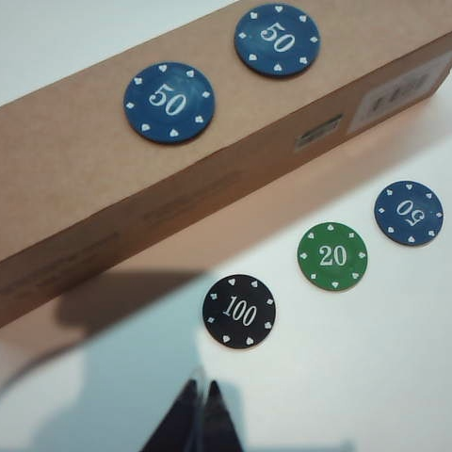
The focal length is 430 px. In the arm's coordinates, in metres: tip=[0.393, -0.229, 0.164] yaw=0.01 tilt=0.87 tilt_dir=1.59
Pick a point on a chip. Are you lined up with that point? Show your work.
Chip: pixel (239, 310)
Where the gripper would land if lowered vertically: (224, 394)
Offset right in the picture ≈ 0.006 m
Offset up in the picture ≈ 0.041 m
Picture right, in the arm's axes = (cos(yaw), sin(yaw)) = (cos(0.01), sin(0.01)) = (1.000, 0.010)
Picture up, in the arm's axes = (-sin(yaw), cos(yaw)) = (-0.010, 1.000)
Move = offset right * picture right + offset up * picture up = 0.006 * (1.000, 0.010) + 0.041 * (-0.010, 1.000) = (0.006, 0.041) m
Goal = tip + move = (0.393, -0.229) + (0.006, 0.041) = (0.399, -0.188) m
Distance to move = sqrt(0.006^2 + 0.041^2) = 0.041 m
Lined up (within 0.02 m)? 0.041 >= 0.02, so no
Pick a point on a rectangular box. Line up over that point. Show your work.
Rectangular box: pixel (74, 198)
Where the gripper would land if lowered vertically: (224, 394)
Offset right in the picture ≈ -0.060 m
Offset up in the picture ≈ 0.073 m
Picture right, in the arm's axes = (cos(yaw), sin(yaw)) = (cos(0.01), sin(0.01)) = (1.000, 0.010)
Picture up, in the arm's axes = (-sin(yaw), cos(yaw)) = (-0.010, 1.000)
Move = offset right * picture right + offset up * picture up = -0.060 * (1.000, 0.010) + 0.073 * (-0.010, 1.000) = (-0.061, 0.072) m
Goal = tip + move = (0.393, -0.229) + (-0.061, 0.072) = (0.332, -0.157) m
Distance to move = sqrt((-0.061)^2 + 0.072^2) = 0.094 m
Lined up before moving (within 0.02 m)? 0.094 >= 0.02, so no
